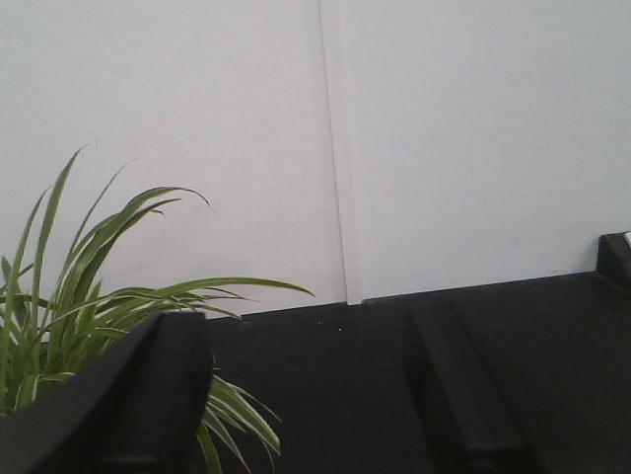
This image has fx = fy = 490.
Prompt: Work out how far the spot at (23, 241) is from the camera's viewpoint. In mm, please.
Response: 437 mm

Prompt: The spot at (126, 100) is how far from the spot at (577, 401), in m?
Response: 0.723 m

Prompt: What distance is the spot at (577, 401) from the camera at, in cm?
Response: 58.9 cm

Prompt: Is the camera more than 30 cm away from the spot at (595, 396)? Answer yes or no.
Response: yes

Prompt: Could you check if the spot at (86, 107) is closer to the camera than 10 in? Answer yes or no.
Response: no

